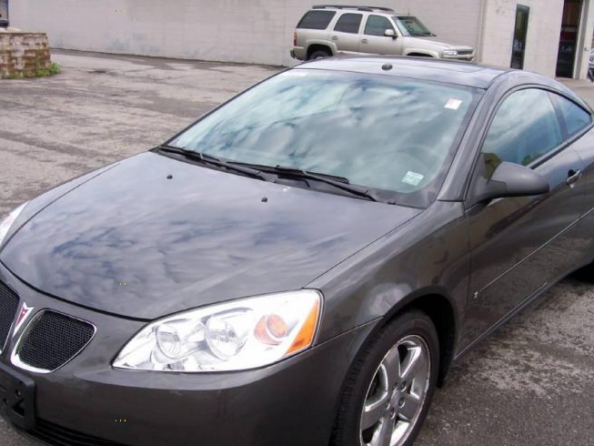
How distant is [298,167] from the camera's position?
3.35m

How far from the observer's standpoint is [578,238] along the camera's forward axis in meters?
4.33

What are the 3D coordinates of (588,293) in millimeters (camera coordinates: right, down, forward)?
(2067, 499, 4907)

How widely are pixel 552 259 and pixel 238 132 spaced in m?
1.95

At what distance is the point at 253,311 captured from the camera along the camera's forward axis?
2.33 m

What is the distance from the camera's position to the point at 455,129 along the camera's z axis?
3.38 meters

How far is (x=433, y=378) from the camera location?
118 inches

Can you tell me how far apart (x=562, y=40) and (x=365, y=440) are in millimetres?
30838

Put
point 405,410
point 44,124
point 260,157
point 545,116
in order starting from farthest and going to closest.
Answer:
point 44,124 > point 545,116 > point 260,157 > point 405,410

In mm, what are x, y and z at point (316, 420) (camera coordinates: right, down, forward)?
(65, 676, 2359)

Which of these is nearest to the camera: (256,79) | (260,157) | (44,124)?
(260,157)

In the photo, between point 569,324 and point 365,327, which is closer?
point 365,327

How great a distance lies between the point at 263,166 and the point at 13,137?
7207 millimetres

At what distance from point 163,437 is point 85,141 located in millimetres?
7864

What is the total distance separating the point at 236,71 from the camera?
22.4m

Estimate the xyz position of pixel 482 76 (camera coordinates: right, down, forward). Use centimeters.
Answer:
(101, -80, 380)

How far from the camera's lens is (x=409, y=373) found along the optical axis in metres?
2.84

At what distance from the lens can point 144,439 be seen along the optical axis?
2230 mm

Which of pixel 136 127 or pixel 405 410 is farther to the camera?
pixel 136 127

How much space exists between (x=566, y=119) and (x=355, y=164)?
184 cm

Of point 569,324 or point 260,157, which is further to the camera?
point 569,324

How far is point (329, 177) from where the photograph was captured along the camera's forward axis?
323cm

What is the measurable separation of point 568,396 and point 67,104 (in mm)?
11488
